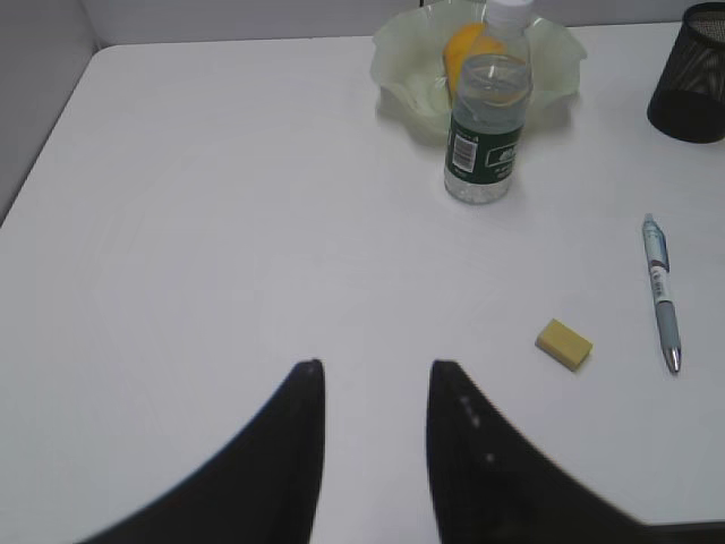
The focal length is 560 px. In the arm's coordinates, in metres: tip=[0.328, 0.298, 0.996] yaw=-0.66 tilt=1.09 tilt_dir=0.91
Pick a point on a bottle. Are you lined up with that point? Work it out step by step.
Bottle: pixel (487, 126)
Going straight down, the gripper lands: below the image
Gap right in the image ~ 0.090 m
Gap up in the image ~ 0.304 m
Image right, in the arm's axes = (cos(yaw), sin(yaw)) = (cos(-0.66), sin(-0.66)) = (0.790, -0.613)
Image up, in the arm's axes = (-sin(yaw), cos(yaw)) = (0.613, 0.790)
Move = gap right * image right + gap up * image up = 0.090 * (0.790, -0.613) + 0.304 * (0.613, 0.790) = (0.257, 0.185) m
Goal = tip + move = (0.328, 0.298) + (0.257, 0.185) = (0.585, 0.483) m
Length of the move = sqrt(0.257**2 + 0.185**2) = 0.317 m
Lined up (within 0.02 m)? 0.317 >= 0.02, so no
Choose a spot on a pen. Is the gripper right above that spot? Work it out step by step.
Pen: pixel (659, 295)
Going straight down, the gripper lands: below the image
Gap right in the image ~ 0.214 m
Gap up in the image ~ 0.199 m
Image right, in the arm's axes = (cos(yaw), sin(yaw)) = (cos(-0.66), sin(-0.66)) = (0.790, -0.613)
Image up, in the arm's axes = (-sin(yaw), cos(yaw)) = (0.613, 0.790)
Move = gap right * image right + gap up * image up = 0.214 * (0.790, -0.613) + 0.199 * (0.613, 0.790) = (0.291, 0.026) m
Goal = tip + move = (0.328, 0.298) + (0.291, 0.026) = (0.619, 0.324) m
Length of the move = sqrt(0.291**2 + 0.026**2) = 0.292 m
Lined up (within 0.02 m)? 0.292 >= 0.02, so no
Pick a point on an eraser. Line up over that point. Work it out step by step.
Eraser: pixel (565, 343)
Going straight down, the gripper lands: below the image
Gap right in the image ~ 0.136 m
Gap up in the image ~ 0.156 m
Image right, in the arm's axes = (cos(yaw), sin(yaw)) = (cos(-0.66), sin(-0.66)) = (0.790, -0.613)
Image up, in the arm's axes = (-sin(yaw), cos(yaw)) = (0.613, 0.790)
Move = gap right * image right + gap up * image up = 0.136 * (0.790, -0.613) + 0.156 * (0.613, 0.790) = (0.203, 0.040) m
Goal = tip + move = (0.328, 0.298) + (0.203, 0.040) = (0.531, 0.338) m
Length of the move = sqrt(0.203**2 + 0.040**2) = 0.207 m
Lined up to begin with (within 0.02 m)? 0.207 >= 0.02, so no
